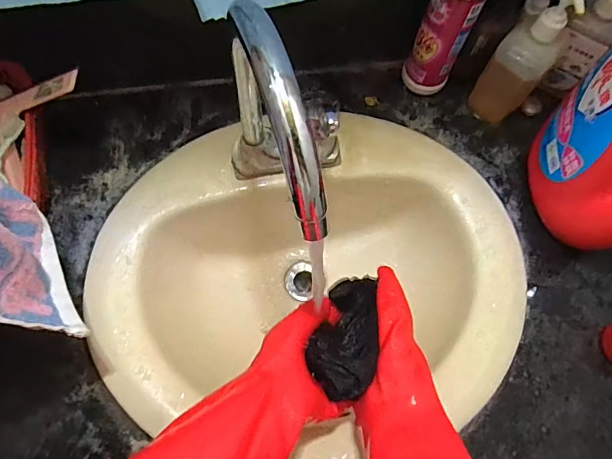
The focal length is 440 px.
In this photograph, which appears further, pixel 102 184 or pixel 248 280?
pixel 248 280

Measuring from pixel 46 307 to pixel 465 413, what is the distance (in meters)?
0.418

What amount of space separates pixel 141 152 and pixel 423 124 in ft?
1.230

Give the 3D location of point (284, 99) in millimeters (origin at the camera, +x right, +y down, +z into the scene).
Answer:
(-12, -74, 254)

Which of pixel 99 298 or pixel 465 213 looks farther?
pixel 465 213

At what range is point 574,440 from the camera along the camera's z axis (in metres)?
0.465

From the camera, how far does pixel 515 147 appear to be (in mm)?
604

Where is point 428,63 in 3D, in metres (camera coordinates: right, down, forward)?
(0.154, -0.210, 0.567)

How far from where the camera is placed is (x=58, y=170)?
0.544 meters

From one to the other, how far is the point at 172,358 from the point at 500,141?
1.697ft

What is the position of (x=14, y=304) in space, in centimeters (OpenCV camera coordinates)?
(-21.6, 5.6, 32.3)

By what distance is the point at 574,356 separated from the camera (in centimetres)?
50.2

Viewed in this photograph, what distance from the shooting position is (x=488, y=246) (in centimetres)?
52.8

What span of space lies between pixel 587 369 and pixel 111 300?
1.767 ft

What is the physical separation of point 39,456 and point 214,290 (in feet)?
0.850

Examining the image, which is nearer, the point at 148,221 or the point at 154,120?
the point at 148,221

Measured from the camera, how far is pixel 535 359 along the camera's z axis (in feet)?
1.627

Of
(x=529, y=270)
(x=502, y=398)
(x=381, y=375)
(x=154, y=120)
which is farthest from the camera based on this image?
(x=154, y=120)

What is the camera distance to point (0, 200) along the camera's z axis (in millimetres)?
337

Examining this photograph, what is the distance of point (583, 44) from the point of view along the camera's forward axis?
56.6cm

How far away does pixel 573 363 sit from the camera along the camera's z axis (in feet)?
1.633

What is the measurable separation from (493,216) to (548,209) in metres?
0.060

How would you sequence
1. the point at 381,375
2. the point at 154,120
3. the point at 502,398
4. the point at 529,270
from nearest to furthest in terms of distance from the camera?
1. the point at 381,375
2. the point at 502,398
3. the point at 529,270
4. the point at 154,120
